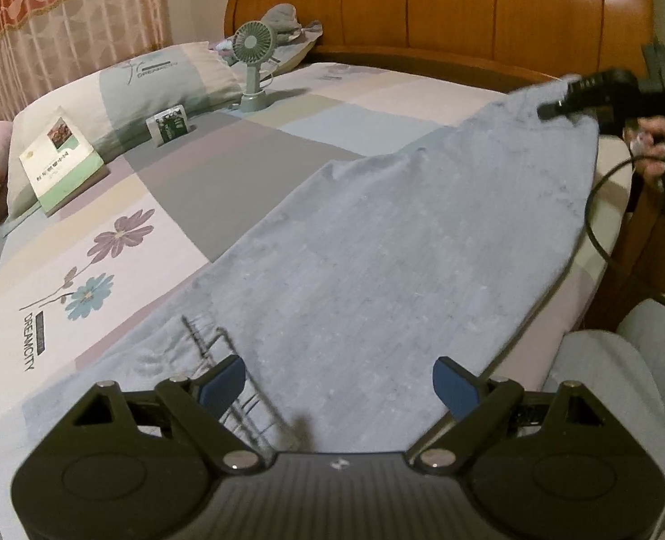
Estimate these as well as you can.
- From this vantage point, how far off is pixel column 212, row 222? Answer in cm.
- Pixel column 212, row 222 sits about 36.6 cm away.
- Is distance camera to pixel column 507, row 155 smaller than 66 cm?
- yes
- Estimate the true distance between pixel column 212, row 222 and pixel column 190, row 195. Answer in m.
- Estimated: 0.092 m.
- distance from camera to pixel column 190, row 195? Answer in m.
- Somewhere near 0.423 m.
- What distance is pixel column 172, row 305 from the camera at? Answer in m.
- Pixel column 172, row 305 sits about 0.264 m away.
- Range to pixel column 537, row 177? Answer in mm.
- About 327 mm from the camera.
